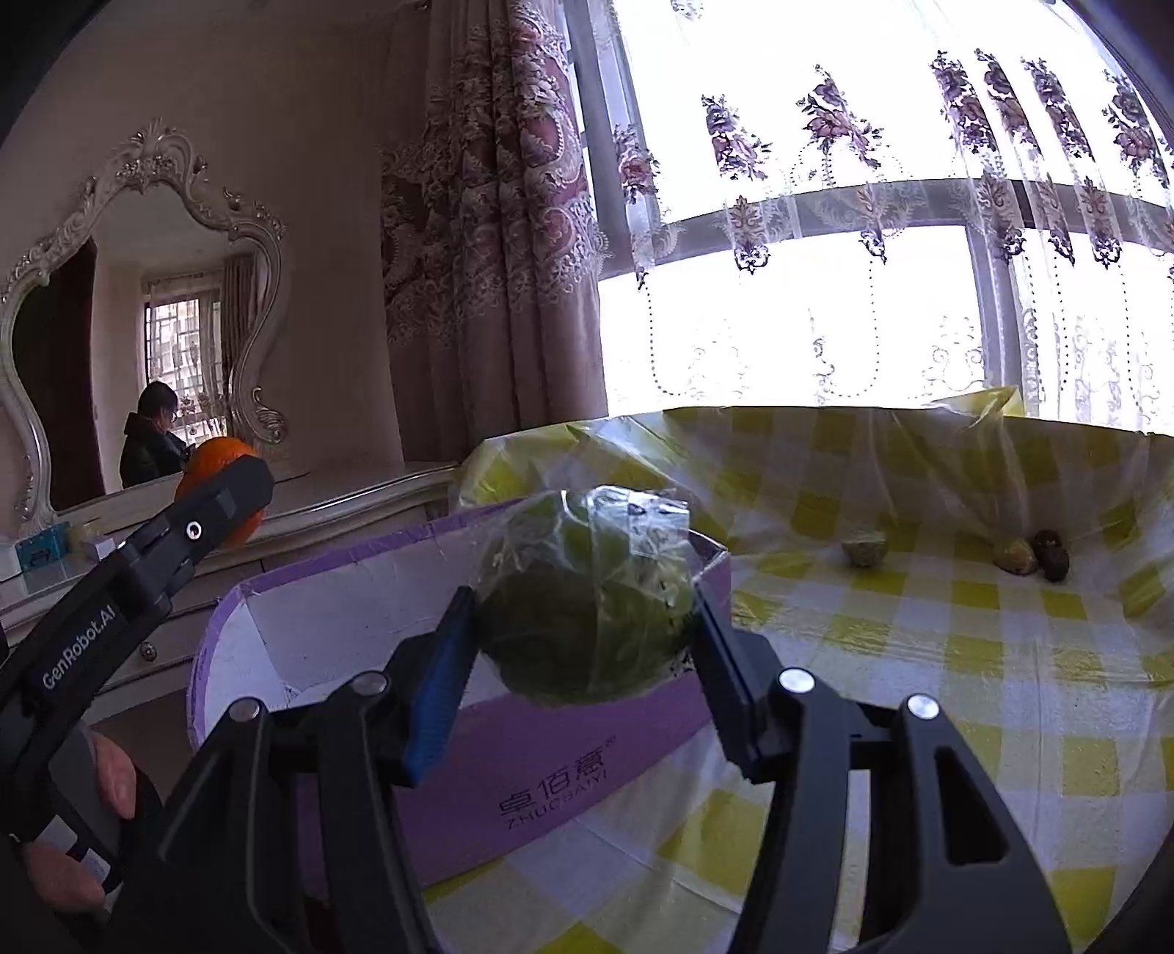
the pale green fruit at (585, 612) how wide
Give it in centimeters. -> 5.0 cm
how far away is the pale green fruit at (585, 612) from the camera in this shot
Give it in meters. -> 0.094 m
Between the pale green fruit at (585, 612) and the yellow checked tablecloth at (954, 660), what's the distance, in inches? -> 14.0 in
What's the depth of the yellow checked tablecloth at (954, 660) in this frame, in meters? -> 0.253 m
